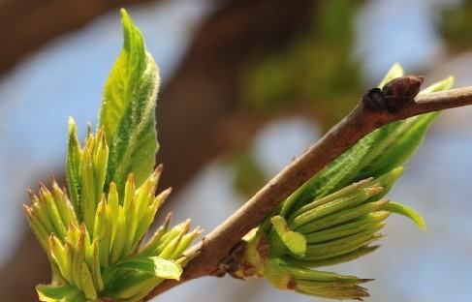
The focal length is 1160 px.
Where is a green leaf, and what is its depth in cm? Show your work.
Position in the image: (130, 108)
Endpoints: (120, 192), (128, 15)
Size in the image = sqrt((128 - 120)^2 + (192 - 15)^2) = 177 px
True size: about 2.3 cm
Distance = focal length * true size / size in the image = 1160 * 2.3 / 177 = 15.1 cm
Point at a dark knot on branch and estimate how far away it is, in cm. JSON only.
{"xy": [393, 94], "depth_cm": 12.9}
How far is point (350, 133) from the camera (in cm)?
13.1
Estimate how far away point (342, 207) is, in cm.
14.0
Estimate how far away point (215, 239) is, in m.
0.142
